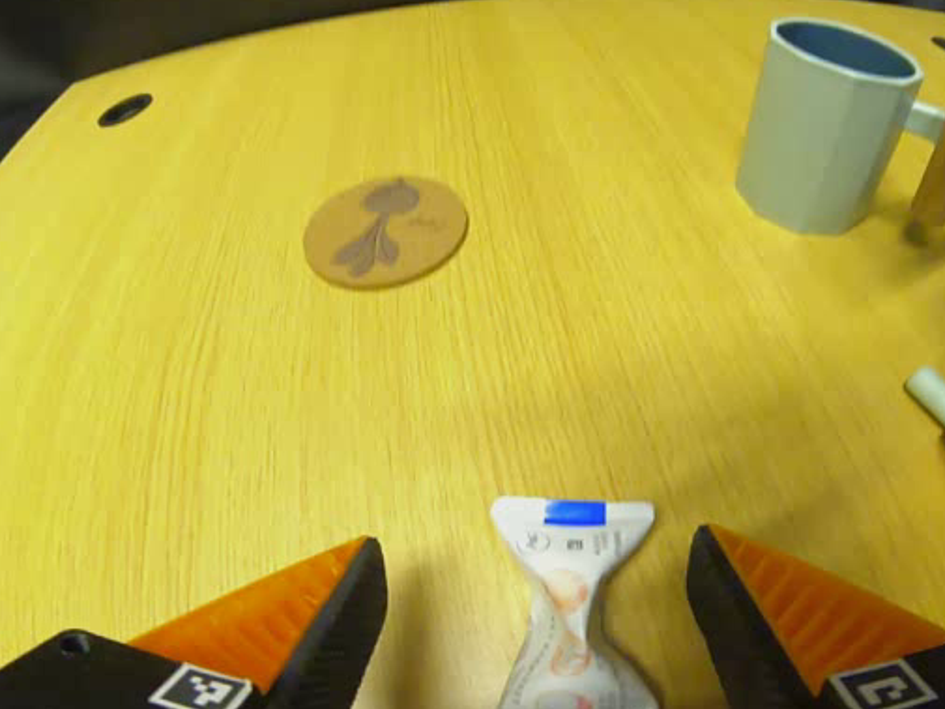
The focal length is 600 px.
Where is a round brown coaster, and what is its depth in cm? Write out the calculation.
Pixel: (384, 232)
Endpoints: (303, 254), (467, 213)
Size in pixels = √((467 - 303)² + (254 - 213)²) = 169 px
Real size ≈ 8.1 cm
Depth = focal length · real size / size in pixels = 600 · 8.1 / 169 = 28.8 cm
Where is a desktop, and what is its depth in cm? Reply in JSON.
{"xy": [128, 399], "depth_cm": 20.7}
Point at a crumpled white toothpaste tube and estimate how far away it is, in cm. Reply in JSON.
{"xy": [573, 706], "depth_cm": 11.8}
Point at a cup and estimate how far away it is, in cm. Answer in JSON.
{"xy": [818, 126], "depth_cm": 22.6}
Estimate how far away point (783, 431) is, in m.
0.20
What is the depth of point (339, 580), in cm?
11.7
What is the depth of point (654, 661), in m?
0.14
